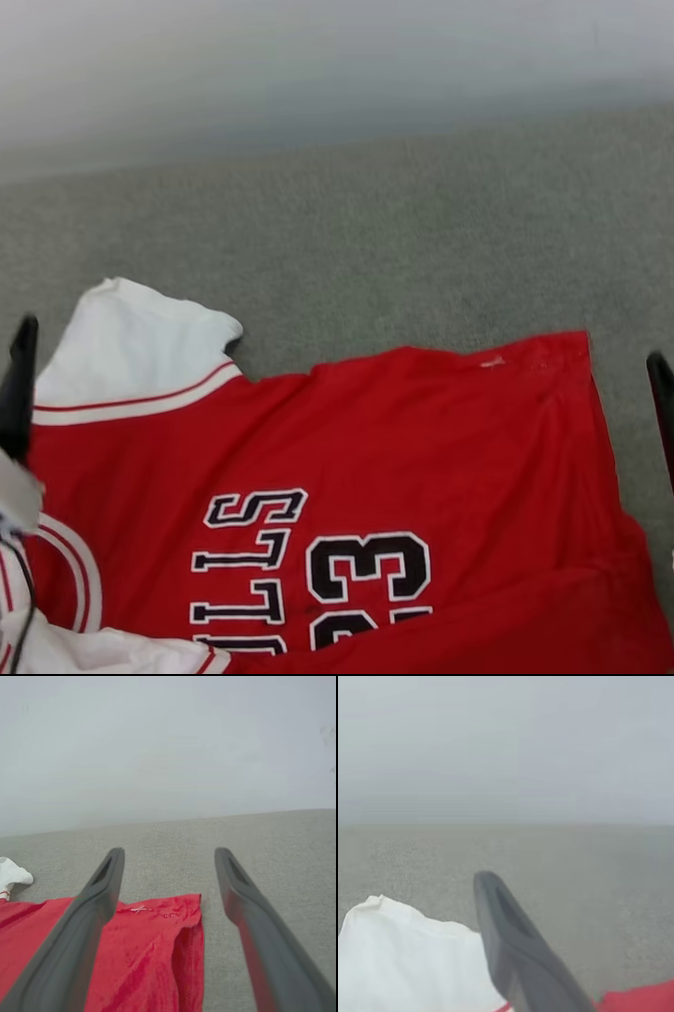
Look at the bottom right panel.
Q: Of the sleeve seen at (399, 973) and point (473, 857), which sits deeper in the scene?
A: point (473, 857)
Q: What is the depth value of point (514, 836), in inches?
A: 18.4 in
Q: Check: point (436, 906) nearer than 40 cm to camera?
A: yes
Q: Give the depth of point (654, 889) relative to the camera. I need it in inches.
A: 17.6 in
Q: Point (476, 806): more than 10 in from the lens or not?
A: yes
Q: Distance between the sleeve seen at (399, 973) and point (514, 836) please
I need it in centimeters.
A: 24.4 cm
